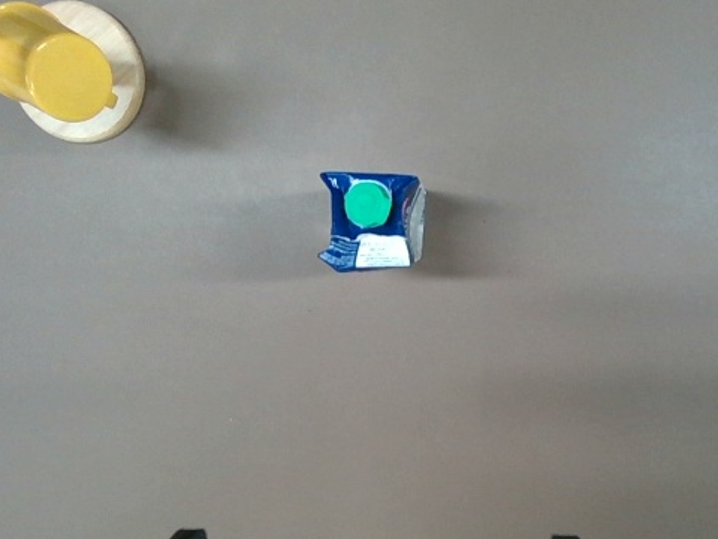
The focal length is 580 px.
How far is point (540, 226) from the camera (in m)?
0.602
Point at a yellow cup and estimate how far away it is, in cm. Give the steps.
Position in the image: (38, 63)
Endpoints: (20, 101), (70, 30)
Size in the image = √((70 - 20)² + (101 - 30)²) = 87 px
Real size ≈ 6.9 cm
Distance from the camera = focal length · real size / size in the image = 580 · 6.9 / 87 = 46.0 cm
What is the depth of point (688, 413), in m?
0.638
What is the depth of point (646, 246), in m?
0.602
